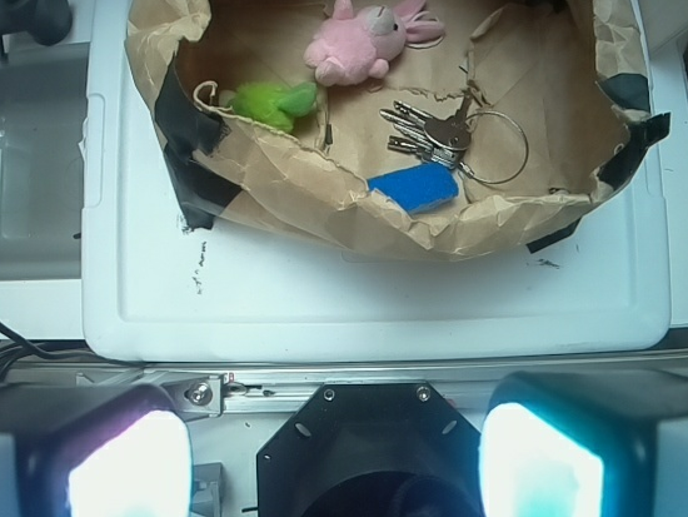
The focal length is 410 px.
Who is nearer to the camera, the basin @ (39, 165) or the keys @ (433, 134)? the keys
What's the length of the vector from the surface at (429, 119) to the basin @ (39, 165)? around 13.7 inches
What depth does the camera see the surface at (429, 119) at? around 11.5 inches
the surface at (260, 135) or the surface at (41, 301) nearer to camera the surface at (260, 135)
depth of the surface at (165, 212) around 11.1 inches
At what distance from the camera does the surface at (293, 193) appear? around 6.6 inches
